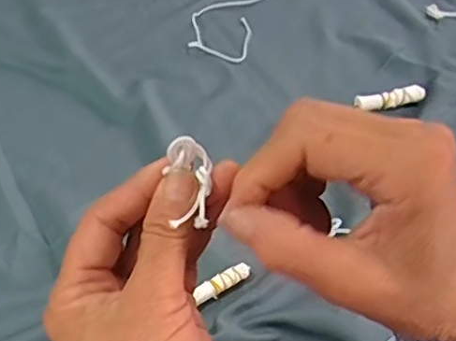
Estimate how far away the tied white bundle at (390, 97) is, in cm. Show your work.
Endpoints: (353, 106), (426, 91)
Real span: about 7.2 cm
Apparent span = sqrt((426 - 353)^2 + (106 - 91)^2) = 75 px
Focal length: about 590 px
Distance from the camera = focal length * real span / apparent span = 590 * 7.2 / 75 = 56.6 cm
